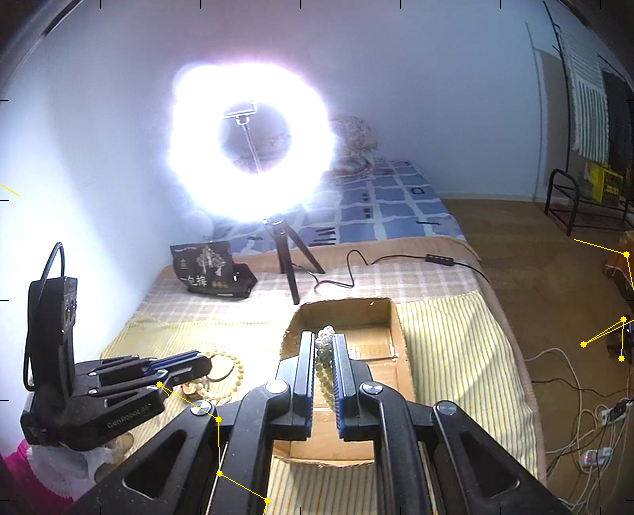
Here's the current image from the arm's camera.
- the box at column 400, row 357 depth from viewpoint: 33.0 centimeters.
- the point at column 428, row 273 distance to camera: 51.3 centimeters.
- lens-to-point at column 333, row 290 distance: 53.9 centimeters.
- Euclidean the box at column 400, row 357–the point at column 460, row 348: 11.7 centimeters.
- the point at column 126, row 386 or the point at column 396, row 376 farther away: The point at column 396, row 376.
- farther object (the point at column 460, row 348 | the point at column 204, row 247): The point at column 204, row 247.
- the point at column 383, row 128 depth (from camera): 135.6 centimeters.
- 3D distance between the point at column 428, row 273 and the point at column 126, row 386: 55.5 centimeters.
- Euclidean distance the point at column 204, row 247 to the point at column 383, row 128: 140.4 centimeters.
